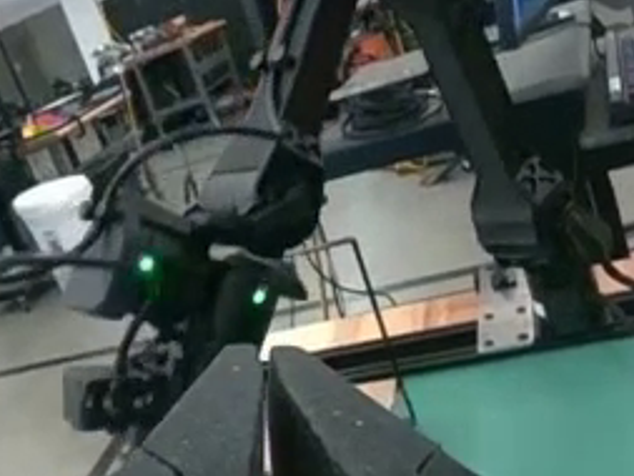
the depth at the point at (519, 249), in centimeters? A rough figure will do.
72 centimeters
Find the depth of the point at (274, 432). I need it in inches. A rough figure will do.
4 inches
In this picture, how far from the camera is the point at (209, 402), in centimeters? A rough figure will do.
9 centimeters
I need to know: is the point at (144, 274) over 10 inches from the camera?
yes
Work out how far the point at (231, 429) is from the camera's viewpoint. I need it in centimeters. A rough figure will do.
8 centimeters
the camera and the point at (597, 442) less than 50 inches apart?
yes
